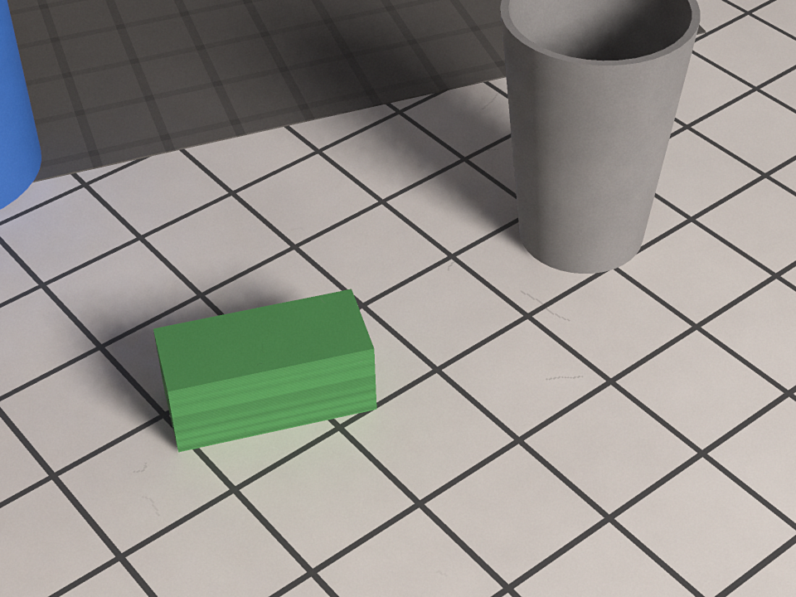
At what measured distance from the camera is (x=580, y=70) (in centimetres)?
51.9

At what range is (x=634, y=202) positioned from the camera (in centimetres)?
57.2

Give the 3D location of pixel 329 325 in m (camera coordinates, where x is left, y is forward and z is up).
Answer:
(0.024, 0.531, -0.010)

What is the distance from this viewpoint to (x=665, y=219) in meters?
0.619

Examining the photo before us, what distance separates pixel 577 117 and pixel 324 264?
4.95 inches

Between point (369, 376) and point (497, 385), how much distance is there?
0.051 meters

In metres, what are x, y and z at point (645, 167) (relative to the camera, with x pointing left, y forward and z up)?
(-0.092, 0.560, 0.049)

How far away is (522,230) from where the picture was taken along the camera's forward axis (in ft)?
1.975

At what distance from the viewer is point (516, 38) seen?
0.530m

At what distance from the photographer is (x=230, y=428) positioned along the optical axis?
52.9cm

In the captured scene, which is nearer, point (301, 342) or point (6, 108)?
point (301, 342)

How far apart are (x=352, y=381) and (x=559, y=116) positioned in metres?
0.120

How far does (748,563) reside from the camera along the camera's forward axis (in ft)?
1.608

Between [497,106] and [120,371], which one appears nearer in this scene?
[120,371]

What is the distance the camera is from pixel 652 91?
0.530m

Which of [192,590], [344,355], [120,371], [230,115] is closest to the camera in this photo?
[192,590]

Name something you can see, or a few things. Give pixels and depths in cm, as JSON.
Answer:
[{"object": "cup", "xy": [592, 120], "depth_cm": 53.5}]

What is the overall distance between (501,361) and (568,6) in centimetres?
13.9
